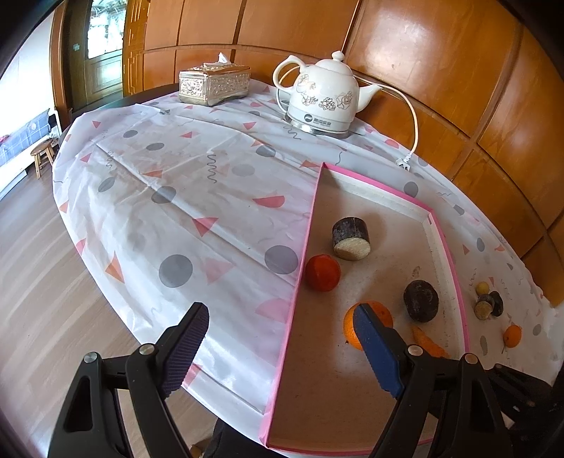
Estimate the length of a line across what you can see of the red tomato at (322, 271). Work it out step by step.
True size ~ 3.0 cm
Opposite edges: (319, 291), (325, 254)
Apparent size = sqrt((325 - 319)**2 + (291 - 254)**2) = 37 px
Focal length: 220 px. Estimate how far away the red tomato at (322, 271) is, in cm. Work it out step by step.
Distance from the camera = focal length * true size / apparent size = 220 * 3.0 / 37 = 17.8 cm
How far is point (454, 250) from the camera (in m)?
0.280
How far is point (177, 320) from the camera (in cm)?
14.8
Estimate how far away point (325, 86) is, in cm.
32.6
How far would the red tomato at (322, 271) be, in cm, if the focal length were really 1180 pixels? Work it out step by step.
Distance from the camera = focal length * true size / apparent size = 1180 * 3.0 / 37 = 95.7 cm
